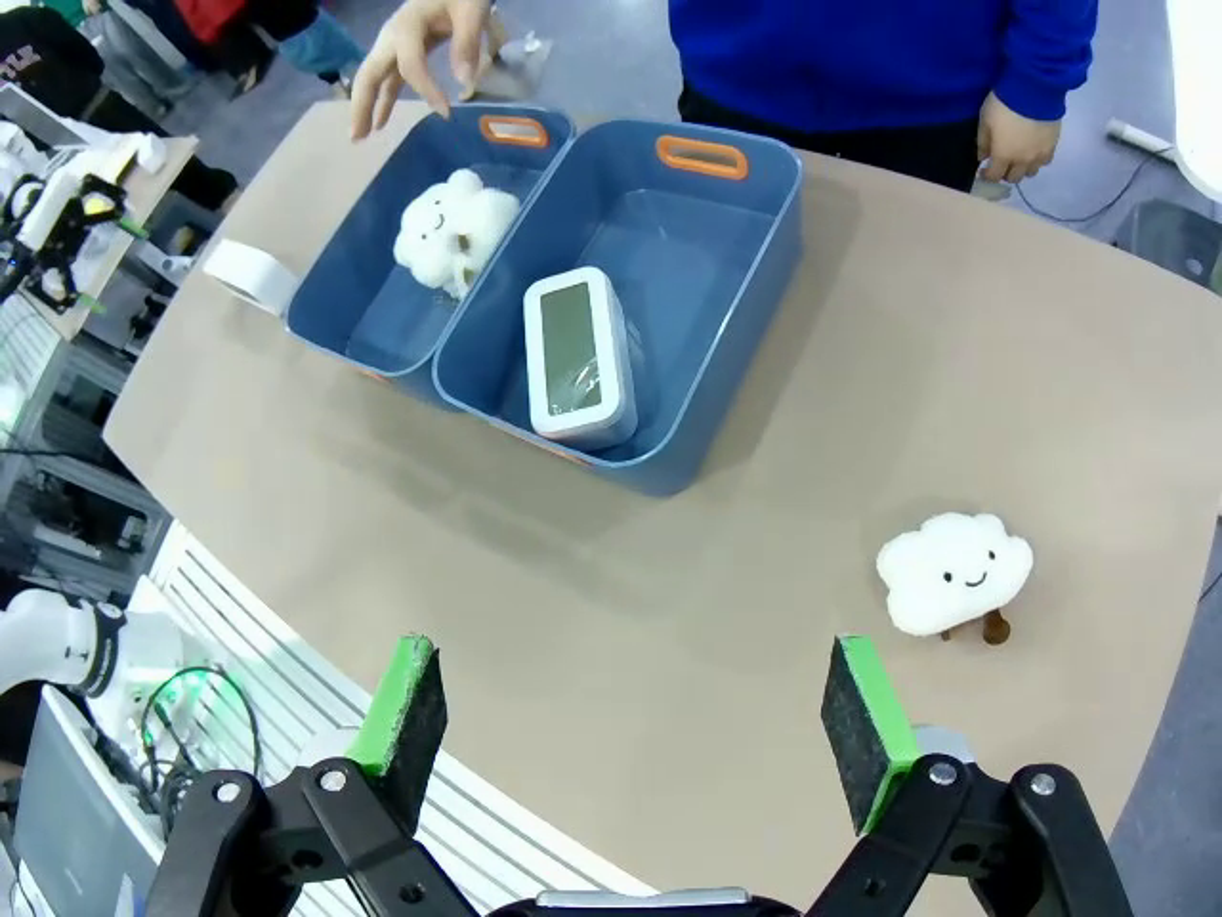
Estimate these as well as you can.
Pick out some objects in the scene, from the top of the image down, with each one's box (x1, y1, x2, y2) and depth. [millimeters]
1. blue plastic bin: [286, 105, 573, 403]; 641 mm
2. blue plastic bin: [433, 120, 802, 495]; 564 mm
3. white cloud plush toy: [393, 168, 519, 300]; 551 mm
4. white tape roll: [202, 239, 300, 315]; 666 mm
5. white digital clock: [523, 267, 638, 449]; 494 mm
6. white cloud plush toy: [876, 512, 1033, 644]; 382 mm

